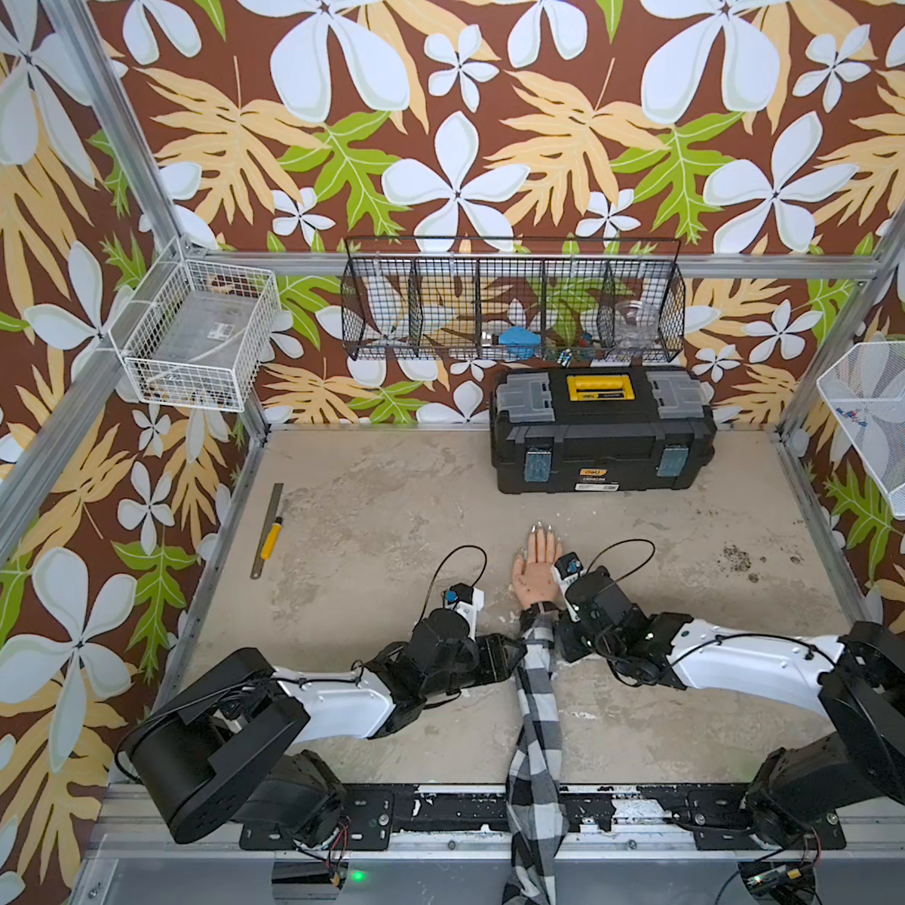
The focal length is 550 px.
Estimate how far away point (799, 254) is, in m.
0.960
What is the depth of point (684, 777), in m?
0.798
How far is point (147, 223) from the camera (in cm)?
87.8
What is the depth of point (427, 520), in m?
1.081
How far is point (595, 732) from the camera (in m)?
0.840
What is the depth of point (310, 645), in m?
0.910
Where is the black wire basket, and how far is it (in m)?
(480, 299), 0.993 m
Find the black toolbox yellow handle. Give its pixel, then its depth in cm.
(553, 428), 98.5 cm
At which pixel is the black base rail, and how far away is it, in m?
(716, 814), 0.762 m
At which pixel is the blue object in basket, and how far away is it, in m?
(515, 338), 0.961 m
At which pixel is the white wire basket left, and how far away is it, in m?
(187, 333), 0.869 m
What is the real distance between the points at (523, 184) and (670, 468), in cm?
55.2
